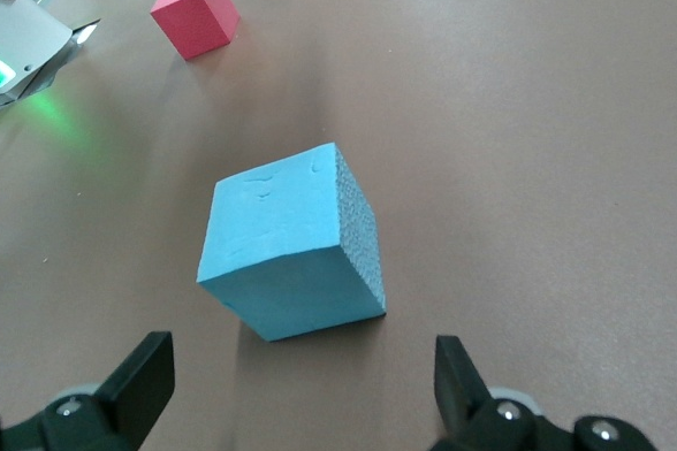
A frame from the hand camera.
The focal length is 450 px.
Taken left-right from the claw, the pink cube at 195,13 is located 13.0 cm left.
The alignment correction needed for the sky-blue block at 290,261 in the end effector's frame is 0.8 cm left and 2.7 cm up.
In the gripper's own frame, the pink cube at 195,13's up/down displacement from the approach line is 19.6 cm up.
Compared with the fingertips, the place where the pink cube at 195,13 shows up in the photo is higher.
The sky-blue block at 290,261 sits 17.4 cm from the camera.
